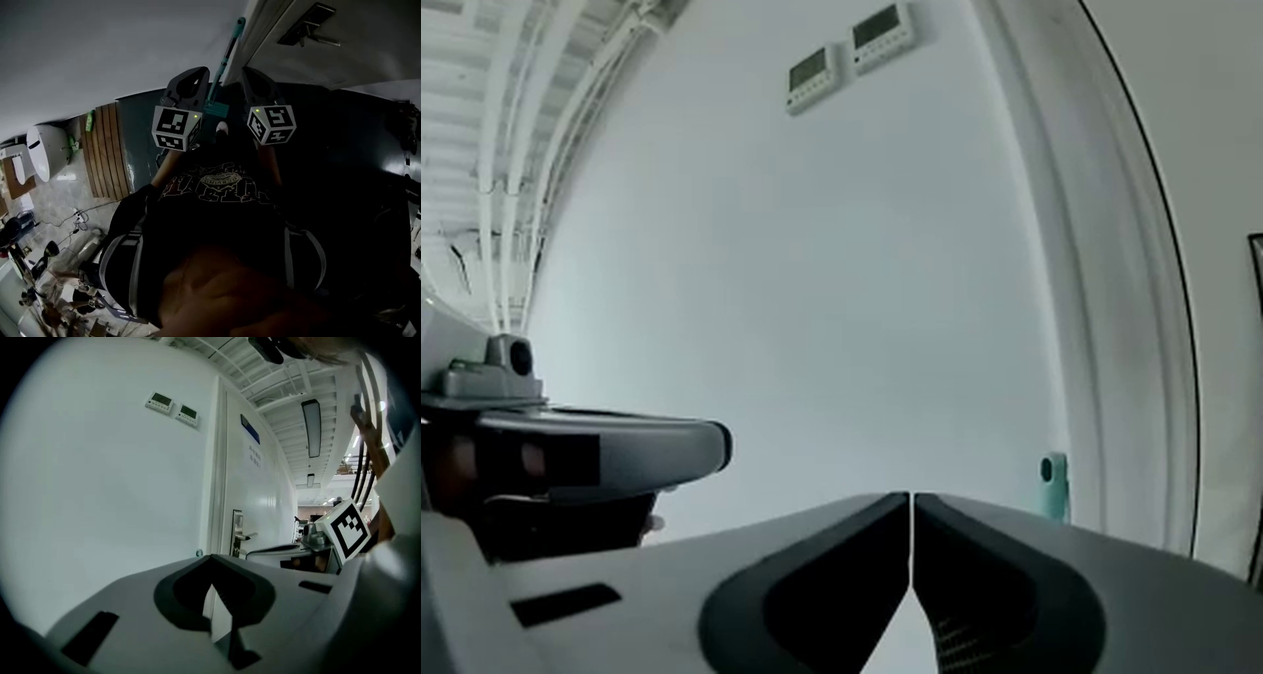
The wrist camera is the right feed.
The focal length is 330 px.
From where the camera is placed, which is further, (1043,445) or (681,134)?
(681,134)

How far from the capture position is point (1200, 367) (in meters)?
0.161

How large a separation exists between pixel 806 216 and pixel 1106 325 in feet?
1.157

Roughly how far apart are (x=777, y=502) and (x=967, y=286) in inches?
16.41

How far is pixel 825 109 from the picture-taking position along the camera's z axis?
38.0 centimetres

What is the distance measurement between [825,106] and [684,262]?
1.261ft

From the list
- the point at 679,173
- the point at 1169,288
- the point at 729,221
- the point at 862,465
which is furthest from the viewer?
the point at 679,173

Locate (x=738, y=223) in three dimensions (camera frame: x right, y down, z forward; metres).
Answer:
(-0.162, -0.169, 0.492)

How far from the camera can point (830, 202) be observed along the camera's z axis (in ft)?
1.250

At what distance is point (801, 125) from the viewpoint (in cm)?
40.6

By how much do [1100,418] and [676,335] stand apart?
0.674 meters

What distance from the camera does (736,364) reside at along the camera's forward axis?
20.15 inches

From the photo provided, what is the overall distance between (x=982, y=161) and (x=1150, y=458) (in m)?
0.304

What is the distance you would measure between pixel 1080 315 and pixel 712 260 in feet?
1.735

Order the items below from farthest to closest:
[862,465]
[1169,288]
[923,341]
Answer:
[862,465] > [923,341] > [1169,288]

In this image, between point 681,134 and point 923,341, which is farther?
point 681,134

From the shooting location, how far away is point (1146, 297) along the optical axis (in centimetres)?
18.0

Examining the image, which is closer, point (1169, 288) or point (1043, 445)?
point (1169, 288)

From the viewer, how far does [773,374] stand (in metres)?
0.459

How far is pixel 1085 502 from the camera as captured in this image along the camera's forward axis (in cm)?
20.8

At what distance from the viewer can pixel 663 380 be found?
689 mm

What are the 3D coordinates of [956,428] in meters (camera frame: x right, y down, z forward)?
(0.108, 0.091, 0.301)

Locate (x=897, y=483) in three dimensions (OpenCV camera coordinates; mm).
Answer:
(57, 163, 347)
